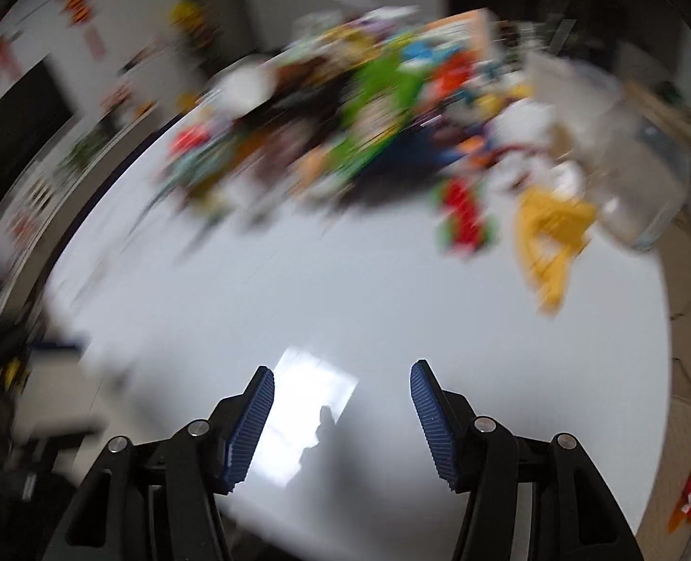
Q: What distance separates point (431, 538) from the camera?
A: Estimated at 11.5 centimeters.
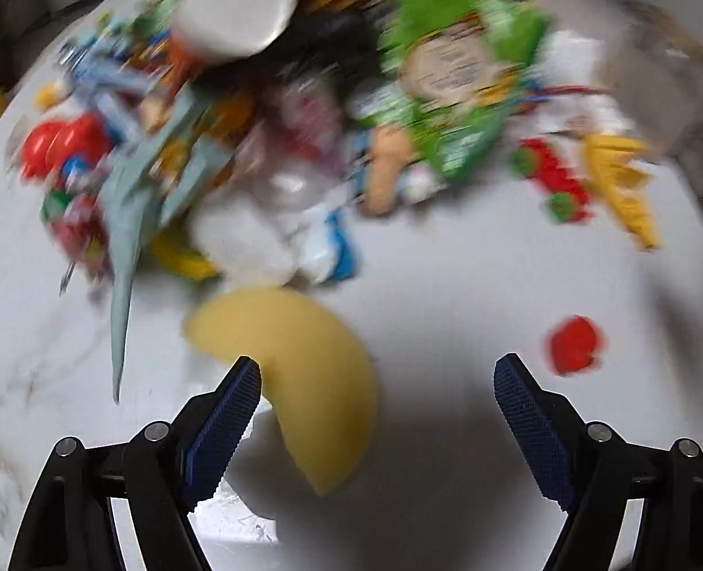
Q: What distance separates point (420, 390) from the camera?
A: Estimated at 16.3 centimeters.
